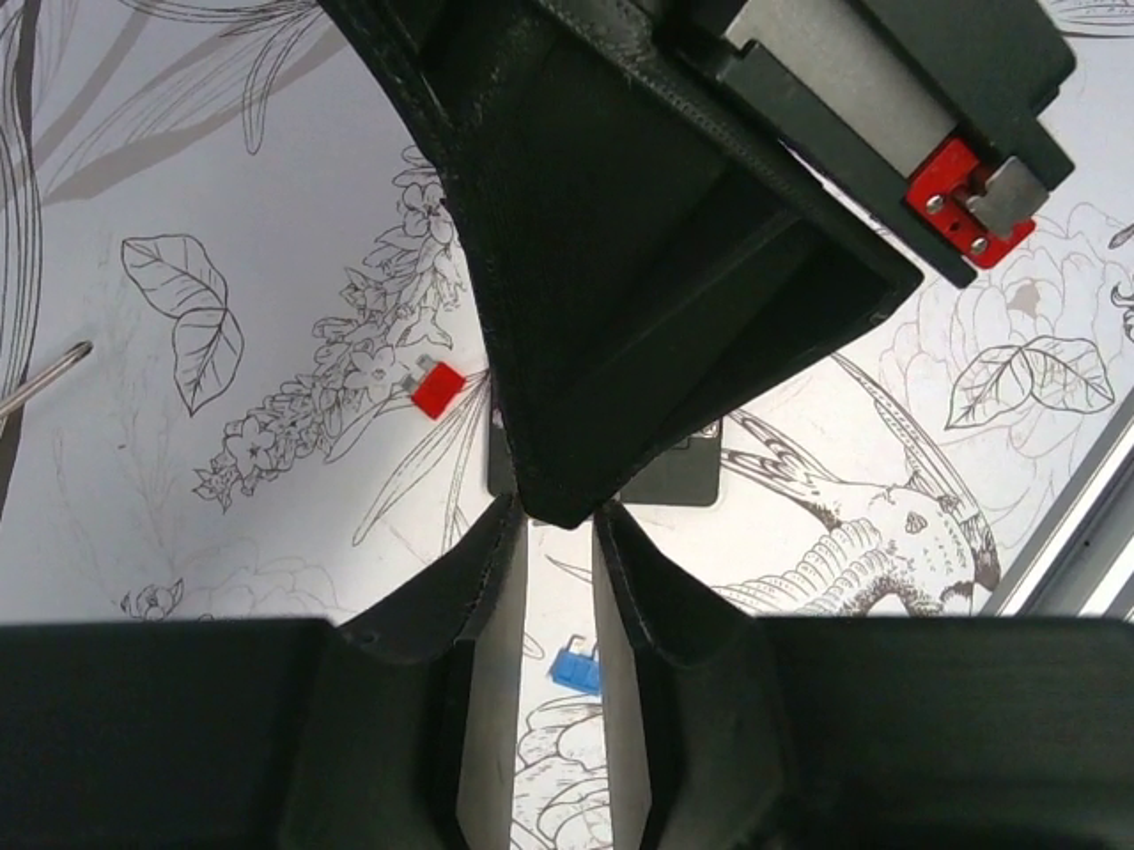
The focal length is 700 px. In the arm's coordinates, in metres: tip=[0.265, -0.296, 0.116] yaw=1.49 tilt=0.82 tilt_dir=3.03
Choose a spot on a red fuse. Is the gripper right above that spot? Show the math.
Red fuse: pixel (443, 381)
Where the gripper would land: (538, 510)
Error right in the picture ~ -0.036 m
Error up in the picture ~ 0.028 m
Picture right, in the arm's axes = (cos(yaw), sin(yaw)) = (cos(1.49), sin(1.49)) = (0.081, 0.997)
Picture up, in the arm's axes = (-sin(yaw), cos(yaw)) = (-0.997, 0.081)
Move = error right * picture right + error up * picture up = -0.036 * (0.081, 0.997) + 0.028 * (-0.997, 0.081) = (-0.031, -0.034) m
New position = tip + move = (0.265, -0.296) + (-0.031, -0.034) = (0.234, -0.330) m
Length of the move = sqrt((-0.031)**2 + (-0.034)**2) = 0.046 m
Lined up (within 0.02 m)? 0.046 >= 0.02, so no
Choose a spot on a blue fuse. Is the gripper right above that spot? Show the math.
Blue fuse: pixel (573, 672)
Where the gripper would land: (538, 510)
Error right in the picture ~ 0.011 m
Error up in the picture ~ -0.083 m
Picture right, in the arm's axes = (cos(yaw), sin(yaw)) = (cos(1.49), sin(1.49)) = (0.081, 0.997)
Picture up, in the arm's axes = (-sin(yaw), cos(yaw)) = (-0.997, 0.081)
Move = error right * picture right + error up * picture up = 0.011 * (0.081, 0.997) + (-0.083) * (-0.997, 0.081) = (0.084, 0.004) m
New position = tip + move = (0.265, -0.296) + (0.084, 0.004) = (0.349, -0.292) m
Length of the move = sqrt(0.084**2 + 0.004**2) = 0.084 m
Lined up (within 0.02 m)? 0.084 >= 0.02, so no
